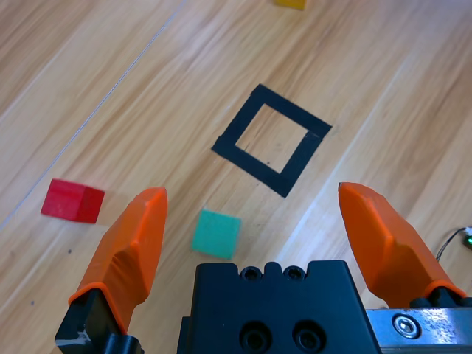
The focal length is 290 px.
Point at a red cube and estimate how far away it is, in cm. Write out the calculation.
Pixel: (71, 201)
Edges: (68, 219), (77, 184)
Span in the image = √((77 - 68)² + (219 - 184)²) = 36 px
Real span ≈ 3.8 cm
Depth = focal length × real span / span in the image = 290 × 3.8 / 36 = 30.6 cm
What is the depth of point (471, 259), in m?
0.29
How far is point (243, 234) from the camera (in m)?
0.32
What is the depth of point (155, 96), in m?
0.36
